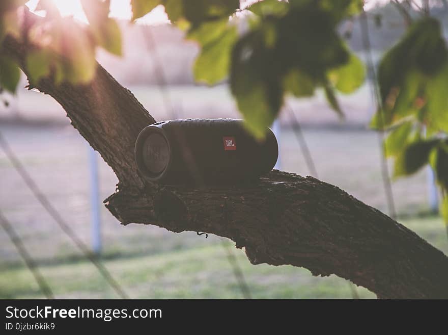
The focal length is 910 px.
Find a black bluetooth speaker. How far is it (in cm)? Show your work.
Pixel: (203, 152)
Edges: (136, 150), (277, 153)
Size in the image = √((277 − 136)² + (153 − 150)²) = 141 px
Actual size ≈ 21.5 cm
Distance from the camera = focal length × actual size / size in the image = 910 × 21.5 / 141 = 138.8 cm
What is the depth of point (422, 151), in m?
1.038
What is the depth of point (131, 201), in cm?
147.5
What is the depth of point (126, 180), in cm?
148.7
